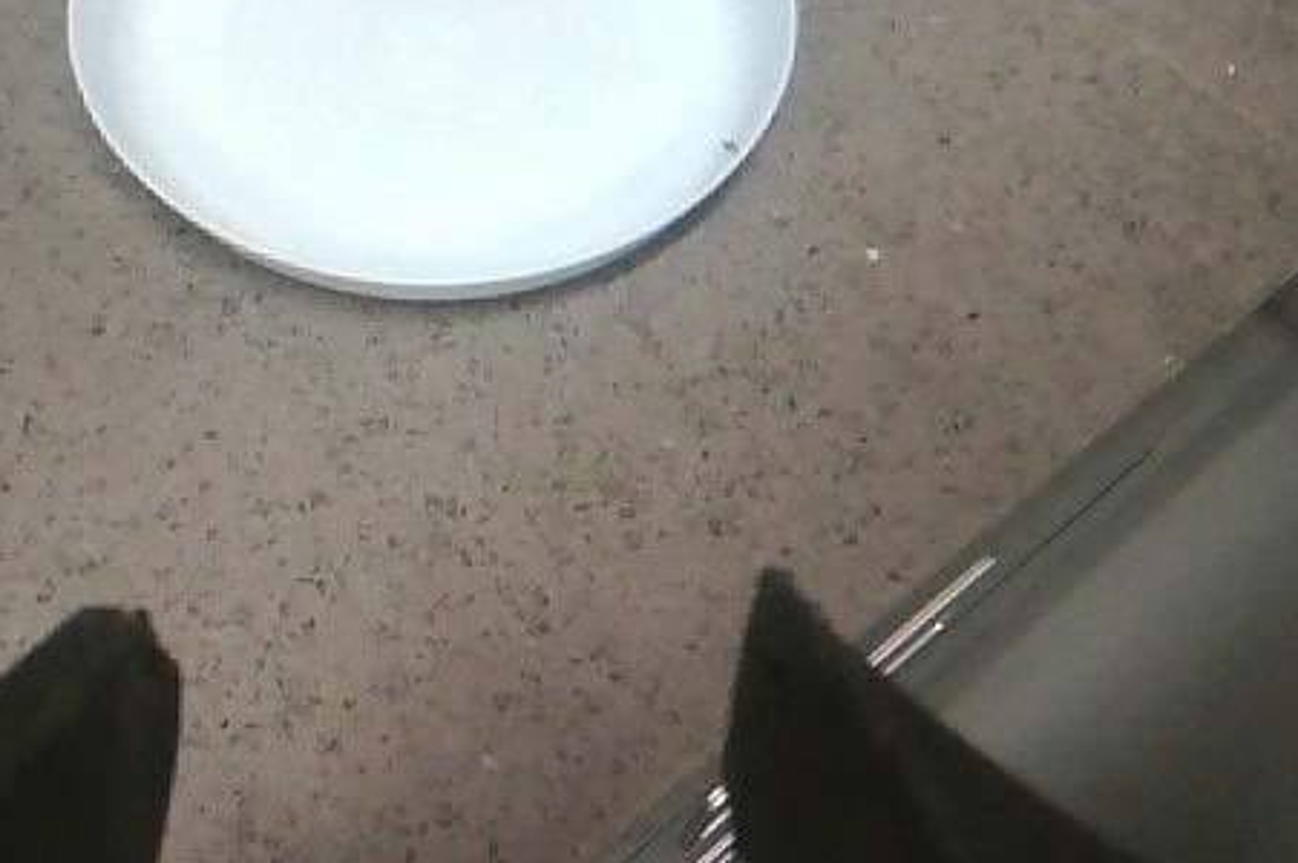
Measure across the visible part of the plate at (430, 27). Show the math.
True size ≈ 18.3 cm
Opposite edges: (70, 30), (795, 30)
Size in pixels = 795 - 70 = 725 px
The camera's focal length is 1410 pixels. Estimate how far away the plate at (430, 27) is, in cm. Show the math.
Distance from the camera = focal length × true size / size in pixels = 1410 × 18.3 / 725 = 35.6 cm
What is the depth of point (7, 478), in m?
0.313
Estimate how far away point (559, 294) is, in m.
0.337
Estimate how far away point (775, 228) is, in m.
0.347
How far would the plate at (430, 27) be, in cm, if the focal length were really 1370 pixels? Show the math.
Distance from the camera = focal length × true size / size in pixels = 1370 × 18.3 / 725 = 34.6 cm
